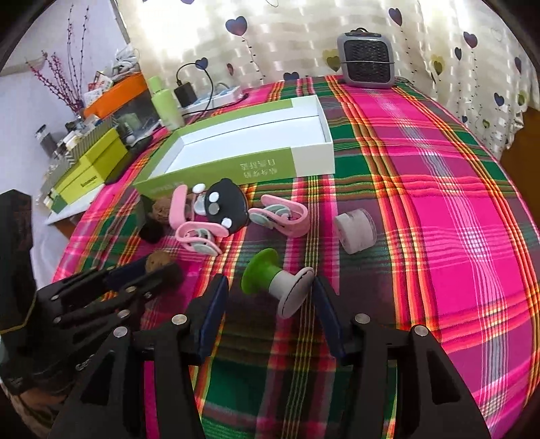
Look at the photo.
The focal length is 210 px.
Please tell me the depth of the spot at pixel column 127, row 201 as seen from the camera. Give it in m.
0.275 m.

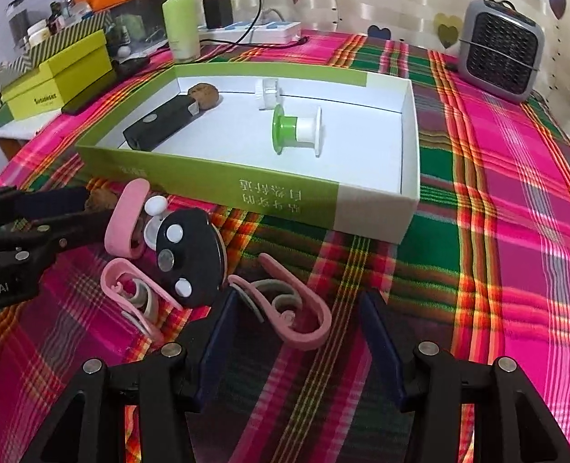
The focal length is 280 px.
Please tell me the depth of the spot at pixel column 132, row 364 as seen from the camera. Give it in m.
0.072 m.

